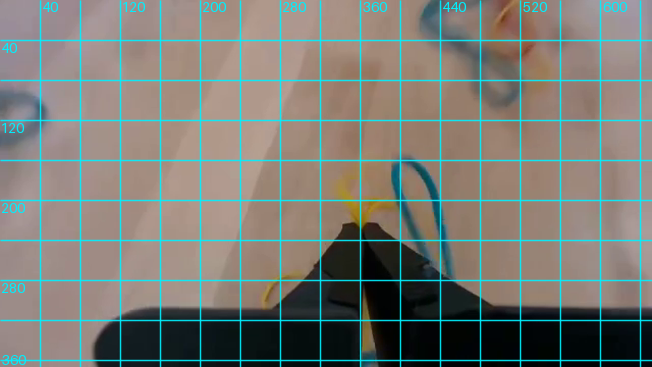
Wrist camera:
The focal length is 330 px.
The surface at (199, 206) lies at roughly 16.0 cm from the camera.
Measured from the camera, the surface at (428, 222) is 16.6 cm away.
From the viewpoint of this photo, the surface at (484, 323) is 3.6 cm away.
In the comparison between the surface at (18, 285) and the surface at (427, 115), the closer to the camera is the surface at (18, 285).
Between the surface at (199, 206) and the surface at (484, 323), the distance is 14.8 cm.
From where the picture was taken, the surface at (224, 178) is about 16.8 cm away.
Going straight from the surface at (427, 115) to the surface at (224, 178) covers 12.0 cm.
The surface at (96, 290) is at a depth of 14.1 cm.
